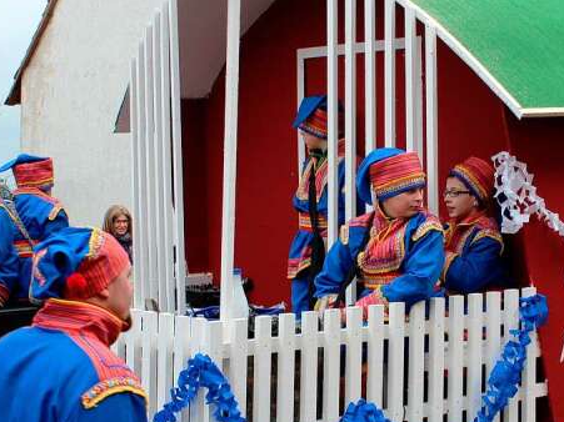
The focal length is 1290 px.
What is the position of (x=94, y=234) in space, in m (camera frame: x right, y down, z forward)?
(-0.46, 0.06, 3.17)

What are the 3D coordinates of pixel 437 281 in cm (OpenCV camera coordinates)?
(65, 30, 543)

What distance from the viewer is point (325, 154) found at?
23.9ft

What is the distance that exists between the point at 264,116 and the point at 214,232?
974mm

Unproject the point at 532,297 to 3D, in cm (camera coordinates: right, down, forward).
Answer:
(112, 39, 576)

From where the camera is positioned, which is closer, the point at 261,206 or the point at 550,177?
the point at 550,177

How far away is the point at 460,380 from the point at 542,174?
3.44ft

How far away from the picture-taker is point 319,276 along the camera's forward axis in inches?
245

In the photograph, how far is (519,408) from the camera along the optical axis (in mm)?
5860

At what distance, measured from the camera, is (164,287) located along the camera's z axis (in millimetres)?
7257

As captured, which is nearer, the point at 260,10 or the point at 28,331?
the point at 28,331

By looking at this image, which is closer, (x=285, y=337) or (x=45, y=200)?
(x=285, y=337)

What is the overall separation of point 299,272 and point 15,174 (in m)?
1.68

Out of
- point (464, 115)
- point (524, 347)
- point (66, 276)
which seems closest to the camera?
point (66, 276)

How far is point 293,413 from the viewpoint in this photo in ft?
16.2

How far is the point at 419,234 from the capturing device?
5.54m

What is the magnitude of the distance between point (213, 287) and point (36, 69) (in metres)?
14.4

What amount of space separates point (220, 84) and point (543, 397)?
370cm

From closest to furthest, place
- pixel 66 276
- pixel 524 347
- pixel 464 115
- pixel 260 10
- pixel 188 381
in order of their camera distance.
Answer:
pixel 66 276
pixel 188 381
pixel 524 347
pixel 464 115
pixel 260 10

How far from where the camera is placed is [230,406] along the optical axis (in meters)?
4.64

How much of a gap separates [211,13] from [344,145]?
1.38 meters

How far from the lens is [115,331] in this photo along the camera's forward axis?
10.5 feet

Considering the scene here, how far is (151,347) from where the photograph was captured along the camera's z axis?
4.97 m
